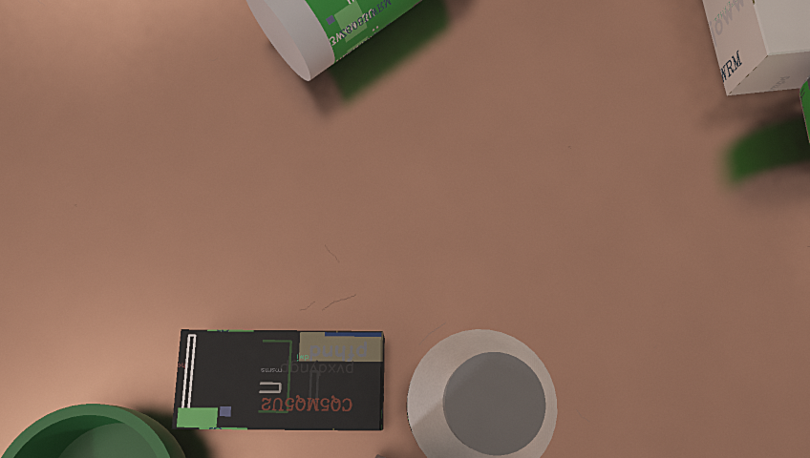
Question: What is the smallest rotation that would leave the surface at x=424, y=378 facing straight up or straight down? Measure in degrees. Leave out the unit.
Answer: 61

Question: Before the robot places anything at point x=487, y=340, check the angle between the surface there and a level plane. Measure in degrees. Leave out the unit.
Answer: 61

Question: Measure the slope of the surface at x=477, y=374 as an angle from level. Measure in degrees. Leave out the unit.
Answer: 0

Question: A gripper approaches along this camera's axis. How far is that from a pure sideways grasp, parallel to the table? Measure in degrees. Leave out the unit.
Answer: 75

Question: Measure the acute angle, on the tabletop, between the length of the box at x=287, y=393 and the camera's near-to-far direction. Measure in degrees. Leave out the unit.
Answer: 90

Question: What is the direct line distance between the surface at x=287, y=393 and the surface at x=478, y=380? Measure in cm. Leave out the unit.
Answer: 11

